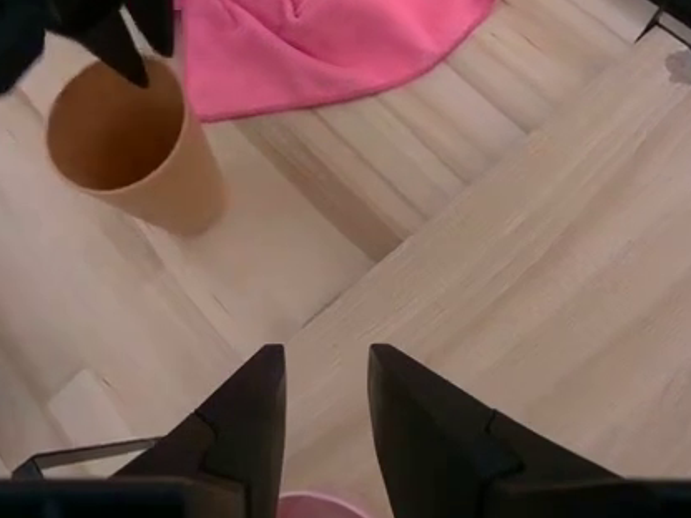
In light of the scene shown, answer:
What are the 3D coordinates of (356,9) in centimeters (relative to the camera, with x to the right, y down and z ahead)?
(0.7, -18.2, 40.1)

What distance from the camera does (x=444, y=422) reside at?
0.240ft

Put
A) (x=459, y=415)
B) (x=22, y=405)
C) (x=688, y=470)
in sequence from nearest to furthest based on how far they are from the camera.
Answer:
(x=459, y=415) → (x=688, y=470) → (x=22, y=405)

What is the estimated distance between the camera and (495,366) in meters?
0.313

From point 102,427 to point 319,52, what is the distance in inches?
12.55

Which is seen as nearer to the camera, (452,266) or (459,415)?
(459,415)

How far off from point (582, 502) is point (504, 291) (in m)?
0.287

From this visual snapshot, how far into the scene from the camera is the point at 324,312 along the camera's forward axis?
32.7 cm

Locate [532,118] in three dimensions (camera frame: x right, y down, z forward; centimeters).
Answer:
(13.1, -9.9, 40.0)

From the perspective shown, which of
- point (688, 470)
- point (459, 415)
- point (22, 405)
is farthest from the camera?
point (22, 405)

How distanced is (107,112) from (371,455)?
0.260 meters

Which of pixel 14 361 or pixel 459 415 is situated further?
pixel 14 361

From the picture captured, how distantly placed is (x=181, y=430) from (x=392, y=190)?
13.36 inches

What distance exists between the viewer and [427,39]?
41.1 cm

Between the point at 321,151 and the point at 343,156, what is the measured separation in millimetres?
17

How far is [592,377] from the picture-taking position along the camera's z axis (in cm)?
30.8

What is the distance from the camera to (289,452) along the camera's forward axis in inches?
12.00

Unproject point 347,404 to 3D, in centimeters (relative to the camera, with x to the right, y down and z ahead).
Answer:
(0.1, 8.4, 31.1)

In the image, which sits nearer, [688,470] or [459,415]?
[459,415]

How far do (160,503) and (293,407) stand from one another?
0.288m

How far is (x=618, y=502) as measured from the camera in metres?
0.042

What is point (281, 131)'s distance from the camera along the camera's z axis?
413 millimetres

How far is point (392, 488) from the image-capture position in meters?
0.091
